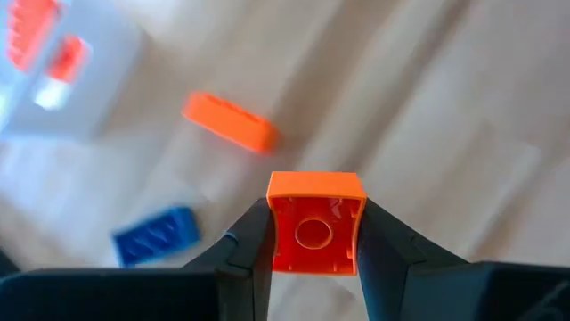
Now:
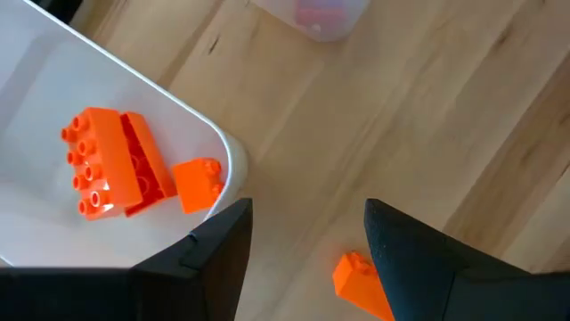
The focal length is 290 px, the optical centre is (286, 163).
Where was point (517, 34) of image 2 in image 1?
out of view
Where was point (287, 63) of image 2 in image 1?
out of view
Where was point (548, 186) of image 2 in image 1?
[376, 40]
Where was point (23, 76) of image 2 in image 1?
out of view
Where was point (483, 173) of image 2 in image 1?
[321, 35]
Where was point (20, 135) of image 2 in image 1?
out of view
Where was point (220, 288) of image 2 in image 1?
on the gripper
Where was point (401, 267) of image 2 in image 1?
on the gripper
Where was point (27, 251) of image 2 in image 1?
out of view
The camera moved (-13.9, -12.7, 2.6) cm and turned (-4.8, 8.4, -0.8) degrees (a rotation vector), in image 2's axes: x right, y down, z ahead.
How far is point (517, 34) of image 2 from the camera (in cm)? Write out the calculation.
Same point in image 1: out of view, so can't triangulate
Depth: about 19.3 cm
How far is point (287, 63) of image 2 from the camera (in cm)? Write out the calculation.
Same point in image 1: out of view, so can't triangulate
Depth: about 20.5 cm
